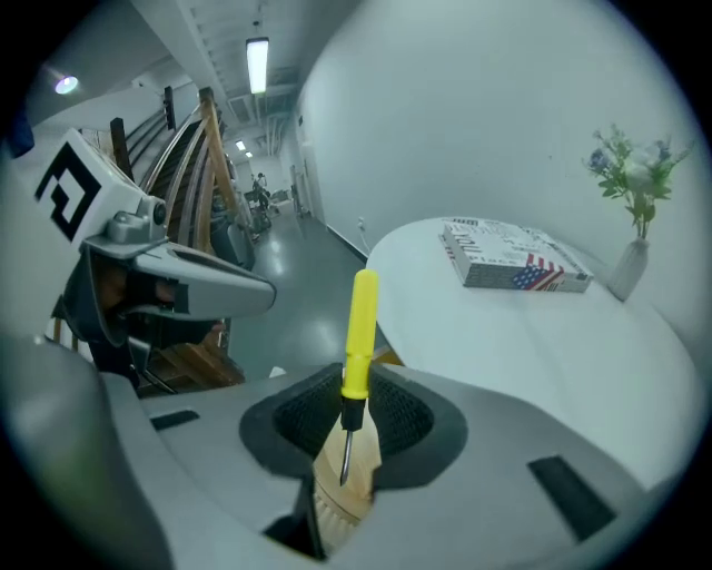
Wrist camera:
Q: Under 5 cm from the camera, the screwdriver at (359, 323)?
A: no
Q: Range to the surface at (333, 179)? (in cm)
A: 168.4 cm
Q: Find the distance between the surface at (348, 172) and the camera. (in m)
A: 1.320 m
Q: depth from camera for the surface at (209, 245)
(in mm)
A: 1157 mm
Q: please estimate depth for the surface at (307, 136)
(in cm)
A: 196.9 cm
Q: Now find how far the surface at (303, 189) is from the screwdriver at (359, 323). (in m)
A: 3.607 m
